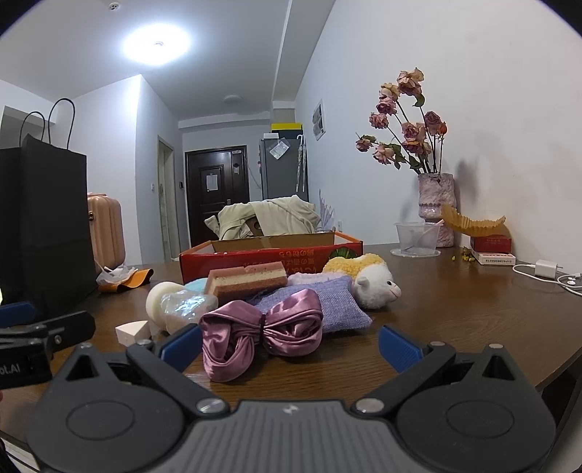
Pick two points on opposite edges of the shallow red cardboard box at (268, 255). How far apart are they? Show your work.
True size ≈ 32.5 cm
Opposite edges: (180, 263), (362, 248)
Apparent size = √((362 - 180)² + (263 - 248)²) = 183 px
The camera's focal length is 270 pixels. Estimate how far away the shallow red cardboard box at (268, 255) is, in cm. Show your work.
Distance from the camera = focal length · true size / apparent size = 270 · 32.5 / 183 = 48.0 cm
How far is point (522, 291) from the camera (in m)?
0.323
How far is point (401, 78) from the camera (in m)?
0.547
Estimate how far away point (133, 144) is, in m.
2.427
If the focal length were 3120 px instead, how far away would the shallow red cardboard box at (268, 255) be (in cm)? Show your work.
Distance from the camera = focal length · true size / apparent size = 3120 · 32.5 / 183 = 554.1 cm
